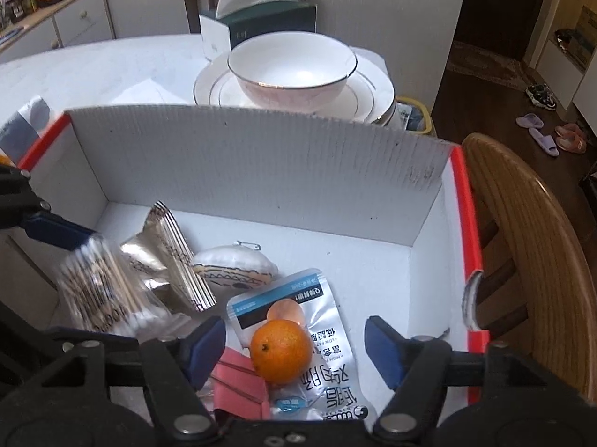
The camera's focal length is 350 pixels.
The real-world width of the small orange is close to four centimetres.
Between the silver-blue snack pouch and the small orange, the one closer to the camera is the small orange.
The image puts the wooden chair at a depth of twenty-eight centimetres.
